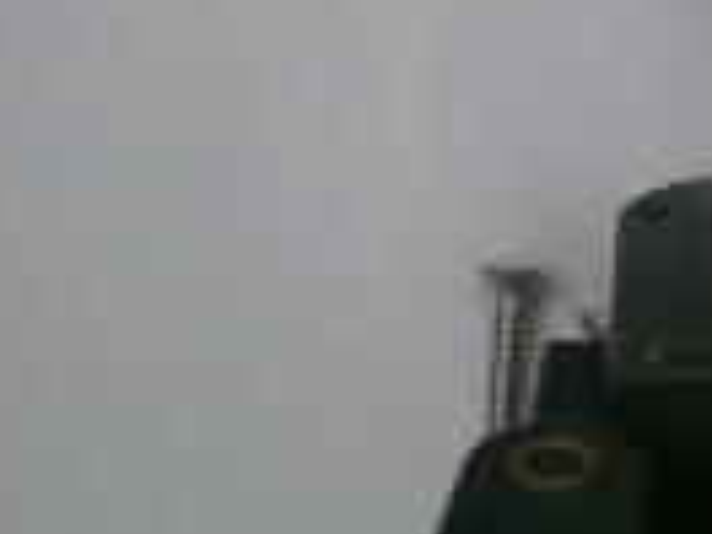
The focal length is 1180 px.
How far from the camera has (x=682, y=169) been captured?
0.378 feet

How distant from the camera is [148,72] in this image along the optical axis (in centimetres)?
13.5

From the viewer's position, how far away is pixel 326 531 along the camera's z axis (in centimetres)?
11.7

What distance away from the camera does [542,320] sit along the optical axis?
11.6cm

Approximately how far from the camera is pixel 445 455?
11.5cm

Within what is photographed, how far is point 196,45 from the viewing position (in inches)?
5.28

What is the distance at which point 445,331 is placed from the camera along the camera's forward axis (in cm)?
11.8

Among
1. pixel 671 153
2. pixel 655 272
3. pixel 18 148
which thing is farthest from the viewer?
pixel 18 148

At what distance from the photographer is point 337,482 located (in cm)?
11.8

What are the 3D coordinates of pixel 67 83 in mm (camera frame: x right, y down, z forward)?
(-30, -20, 137)

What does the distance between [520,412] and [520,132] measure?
0.029 meters

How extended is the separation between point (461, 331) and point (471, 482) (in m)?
0.051

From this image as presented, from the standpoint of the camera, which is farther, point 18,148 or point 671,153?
point 18,148

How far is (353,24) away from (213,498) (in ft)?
0.167

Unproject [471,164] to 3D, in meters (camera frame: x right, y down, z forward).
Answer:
(0.012, -0.011, 0.122)

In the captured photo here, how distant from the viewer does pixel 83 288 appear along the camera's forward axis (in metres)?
0.130

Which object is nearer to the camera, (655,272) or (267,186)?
(655,272)

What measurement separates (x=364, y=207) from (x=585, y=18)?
3.1 cm

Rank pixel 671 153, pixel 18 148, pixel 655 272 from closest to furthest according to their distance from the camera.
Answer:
pixel 655 272 < pixel 671 153 < pixel 18 148

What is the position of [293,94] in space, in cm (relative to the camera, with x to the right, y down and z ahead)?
(-0.6, -1.8, 12.9)

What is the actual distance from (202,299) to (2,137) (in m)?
0.030
